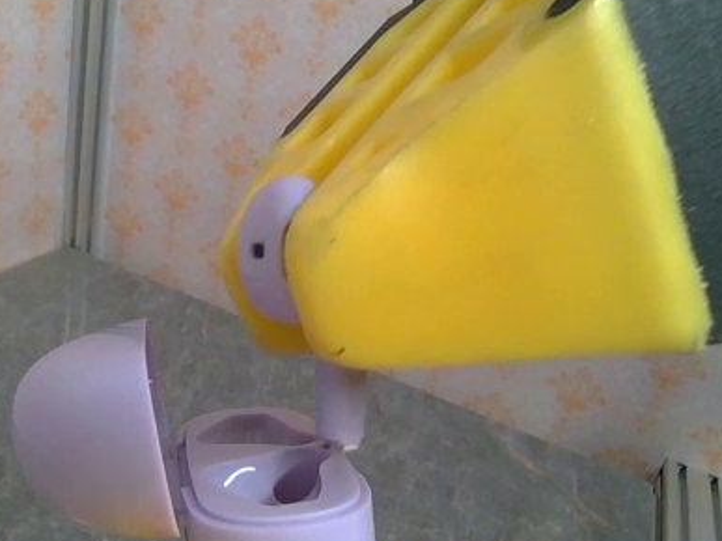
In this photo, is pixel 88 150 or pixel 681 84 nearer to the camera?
pixel 681 84

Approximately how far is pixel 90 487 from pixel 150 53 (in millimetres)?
824

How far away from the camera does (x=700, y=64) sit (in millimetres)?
71

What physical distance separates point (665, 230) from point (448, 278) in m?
0.019

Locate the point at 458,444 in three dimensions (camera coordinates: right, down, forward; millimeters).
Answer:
(90, 164, 693)

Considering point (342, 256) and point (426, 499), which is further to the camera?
point (426, 499)

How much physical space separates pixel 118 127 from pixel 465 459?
1.807ft

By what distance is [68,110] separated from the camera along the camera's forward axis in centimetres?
84.3

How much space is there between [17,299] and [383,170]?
0.758 metres

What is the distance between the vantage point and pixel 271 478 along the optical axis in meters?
0.081

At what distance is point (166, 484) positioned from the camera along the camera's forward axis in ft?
0.224

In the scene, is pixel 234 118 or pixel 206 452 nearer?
pixel 206 452

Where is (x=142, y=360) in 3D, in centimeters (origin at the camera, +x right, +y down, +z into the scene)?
(-2.2, 0.9, 7.2)

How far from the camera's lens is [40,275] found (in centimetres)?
79.2

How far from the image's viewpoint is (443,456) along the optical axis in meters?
0.671

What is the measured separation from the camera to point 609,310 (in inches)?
2.78

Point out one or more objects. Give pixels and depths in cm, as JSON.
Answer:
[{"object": "earbud", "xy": [273, 247], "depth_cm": 7.8}]

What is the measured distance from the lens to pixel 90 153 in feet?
2.835
